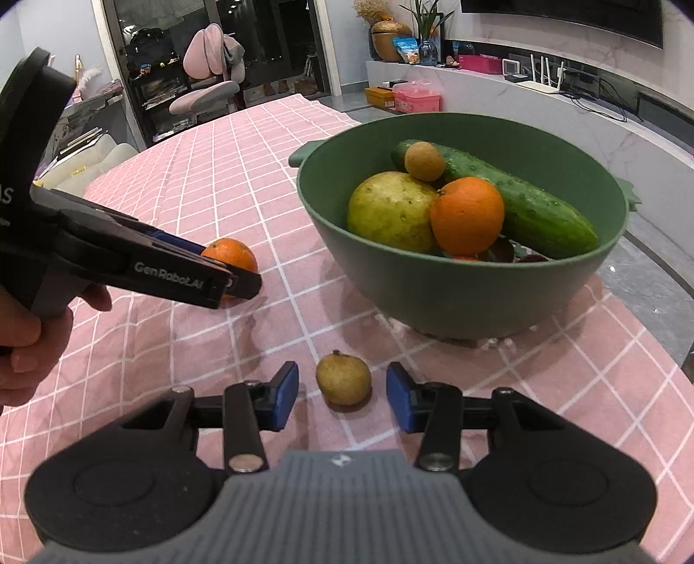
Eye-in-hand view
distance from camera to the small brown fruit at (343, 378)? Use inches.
5.9 in

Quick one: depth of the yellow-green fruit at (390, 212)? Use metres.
0.185 m

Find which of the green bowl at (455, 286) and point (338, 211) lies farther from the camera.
point (338, 211)

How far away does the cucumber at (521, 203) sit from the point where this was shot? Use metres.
0.163 m

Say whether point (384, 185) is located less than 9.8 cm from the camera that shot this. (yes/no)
no

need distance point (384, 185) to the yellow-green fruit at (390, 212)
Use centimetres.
2.0 cm

